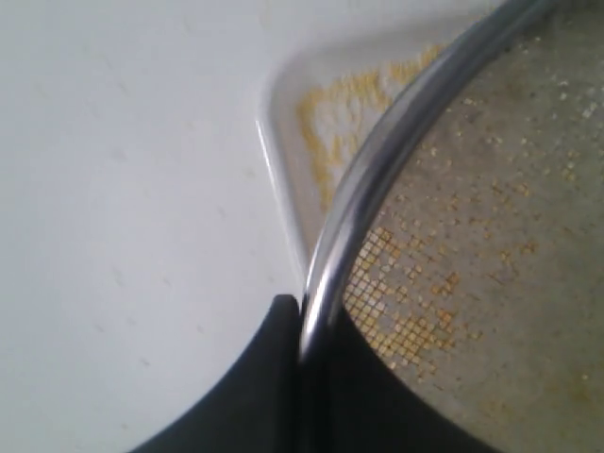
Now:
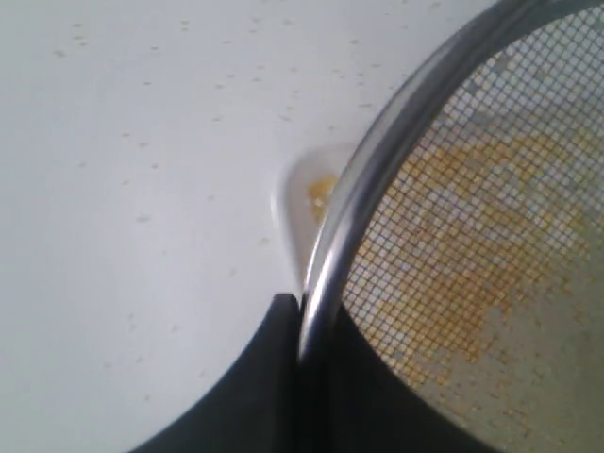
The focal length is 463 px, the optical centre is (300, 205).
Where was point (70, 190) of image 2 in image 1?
[40, 130]
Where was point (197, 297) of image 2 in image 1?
[188, 239]
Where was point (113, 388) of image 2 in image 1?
[104, 339]
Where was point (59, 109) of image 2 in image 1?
[22, 41]
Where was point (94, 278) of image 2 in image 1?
[75, 225]
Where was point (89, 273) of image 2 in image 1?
[68, 219]
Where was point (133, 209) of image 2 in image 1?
[112, 147]
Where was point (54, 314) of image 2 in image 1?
[33, 266]
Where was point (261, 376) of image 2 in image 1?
on the gripper
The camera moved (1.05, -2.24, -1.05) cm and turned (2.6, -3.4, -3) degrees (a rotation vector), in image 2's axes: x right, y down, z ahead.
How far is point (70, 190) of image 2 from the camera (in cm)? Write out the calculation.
In image 1: (40, 130)
Lens distortion: small
Without the rotation = (40, 130) rotated by (-2.6, 3.4, 3) degrees = (80, 141)
Parallax in y = 141 - 190 = -49 px
Pixels from centre = 141 - 205 = -64 px
Depth = (focal length * move down - pixels from centre * move ahead) / parallax = (463 * (-2.24) - (-64) * (-1.05)) / (-49) = (-1037.12 - 67.2) / (-49) = -1104.32 / (-49) = 22.5 cm
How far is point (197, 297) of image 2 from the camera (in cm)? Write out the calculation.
In image 1: (188, 239)
Lens distortion: small
Without the rotation = (188, 239) rotated by (-2.6, 3.4, 3) degrees = (214, 254)
Parallax in y = 254 - 297 = -43 px
Pixels from centre = 254 - 205 = 49 px
Depth = (focal length * move down - pixels from centre * move ahead) / parallax = (463 * (-2.24) - 49 * (-1.05)) / (-43) = (-1037.12 - (-51.45)) / (-43) = -985.67 / (-43) = 22.9 cm
